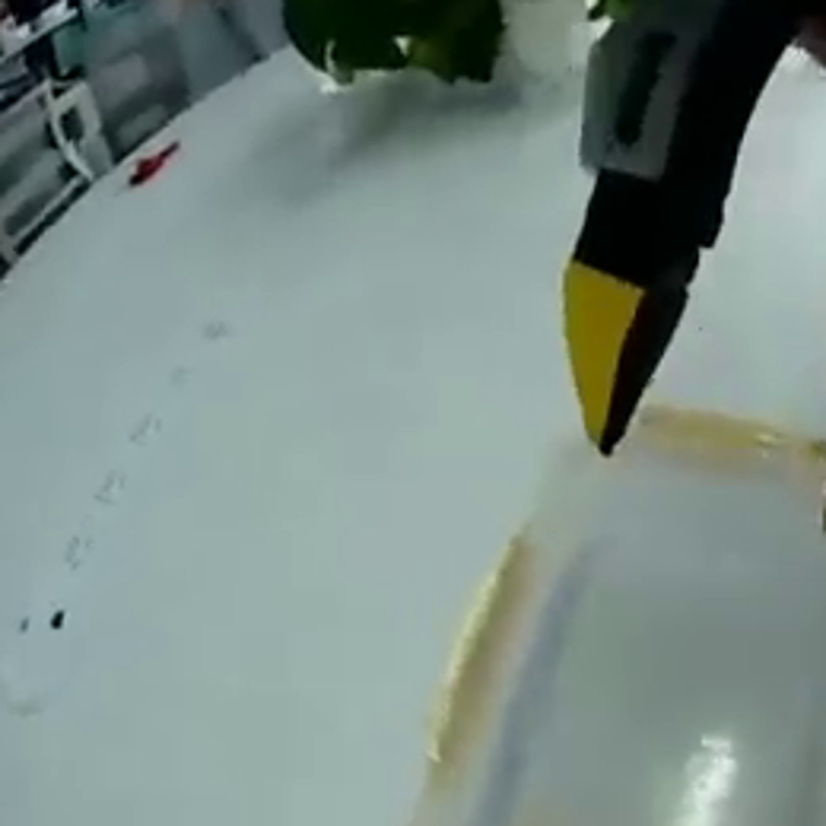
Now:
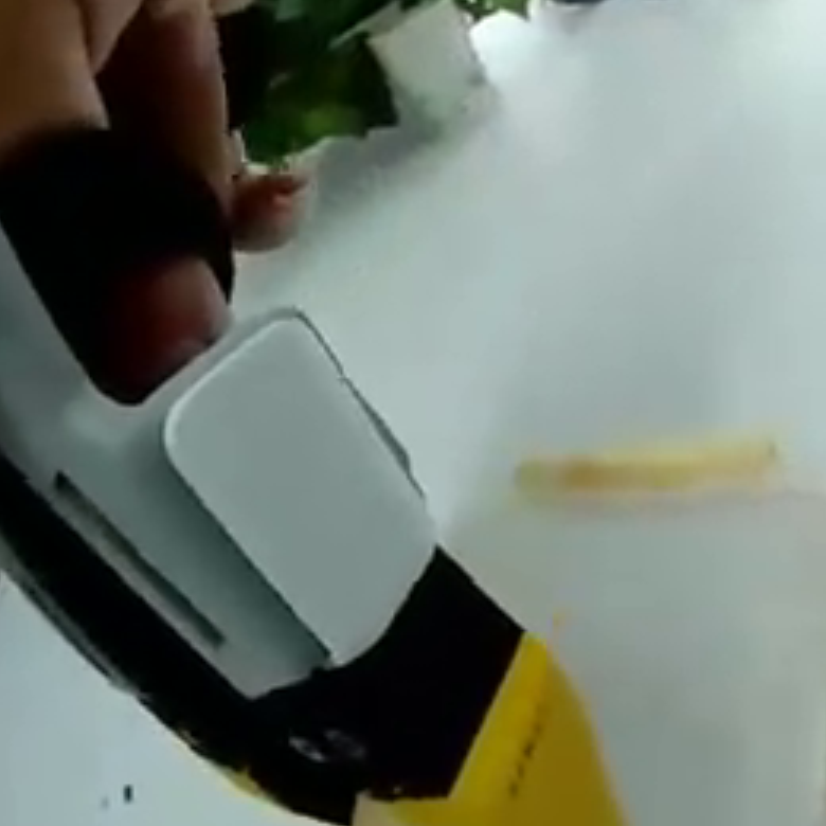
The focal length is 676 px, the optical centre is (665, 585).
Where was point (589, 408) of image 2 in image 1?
hidden
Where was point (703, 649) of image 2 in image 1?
[730, 585]
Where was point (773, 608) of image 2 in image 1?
[790, 567]
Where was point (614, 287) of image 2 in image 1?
hidden
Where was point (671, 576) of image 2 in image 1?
[710, 525]
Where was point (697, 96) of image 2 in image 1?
[770, 158]
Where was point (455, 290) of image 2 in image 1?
[529, 247]
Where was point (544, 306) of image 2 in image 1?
hidden
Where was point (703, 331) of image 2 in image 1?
[756, 350]
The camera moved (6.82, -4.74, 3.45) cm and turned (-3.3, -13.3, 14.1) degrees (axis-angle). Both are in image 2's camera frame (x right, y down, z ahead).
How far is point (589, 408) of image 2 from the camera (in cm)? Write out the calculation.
Match in image 1: hidden, so can't triangulate
Depth ≈ 26.3 cm
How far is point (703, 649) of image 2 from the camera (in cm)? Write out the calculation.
Match in image 1: (730, 585)
Lens distortion: small
With the camera's turn undone = (730, 585) rotated by (3.3, 13.3, -14.1) degrees = (887, 509)
Shift in x = 887 − 703 = 184 px
Pixels from centre = 887 − 665 = 222 px
Depth = (focal length × move right − pixels from centre × move ahead) ÷ shift = (676 × 6.82 − 222 × 3.45) ÷ 184 = (4610.32 − 765.9) ÷ 184 = 3844.42 ÷ 184 = 20.9 cm
